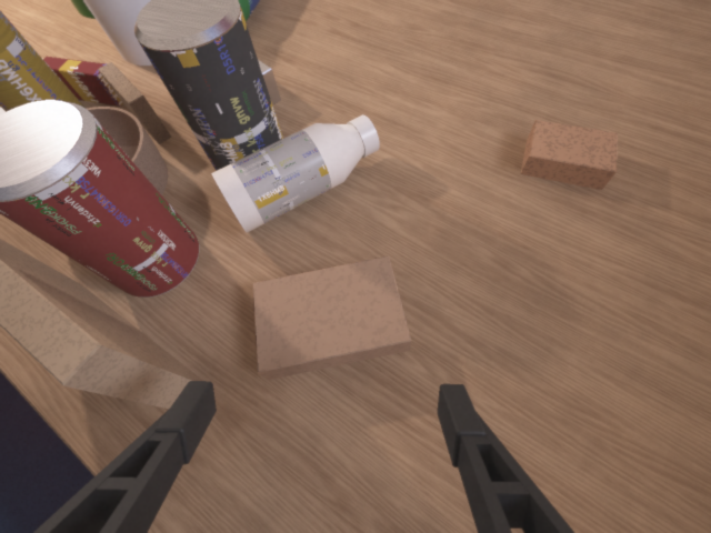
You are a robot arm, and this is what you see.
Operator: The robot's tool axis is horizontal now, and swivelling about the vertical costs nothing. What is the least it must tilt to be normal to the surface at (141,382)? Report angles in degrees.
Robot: 0
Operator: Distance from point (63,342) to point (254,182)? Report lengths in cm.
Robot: 14.8
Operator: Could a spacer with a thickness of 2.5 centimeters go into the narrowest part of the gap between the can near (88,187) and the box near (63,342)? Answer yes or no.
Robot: no
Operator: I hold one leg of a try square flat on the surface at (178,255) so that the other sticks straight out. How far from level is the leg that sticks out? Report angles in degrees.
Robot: 0
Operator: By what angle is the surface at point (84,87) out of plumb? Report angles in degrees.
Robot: 0
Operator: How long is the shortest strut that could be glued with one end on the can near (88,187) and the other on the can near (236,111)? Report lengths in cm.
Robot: 5.3
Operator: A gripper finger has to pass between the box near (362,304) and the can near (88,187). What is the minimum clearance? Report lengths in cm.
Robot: 5.9
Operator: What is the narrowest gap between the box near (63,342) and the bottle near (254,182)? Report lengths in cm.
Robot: 9.7
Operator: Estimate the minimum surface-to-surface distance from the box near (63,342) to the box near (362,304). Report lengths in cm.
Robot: 3.5
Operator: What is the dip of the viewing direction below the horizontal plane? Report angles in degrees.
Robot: 62
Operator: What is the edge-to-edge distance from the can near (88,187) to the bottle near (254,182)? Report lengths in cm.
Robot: 3.5
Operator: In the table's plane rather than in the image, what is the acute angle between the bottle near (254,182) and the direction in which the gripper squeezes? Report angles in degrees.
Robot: 32
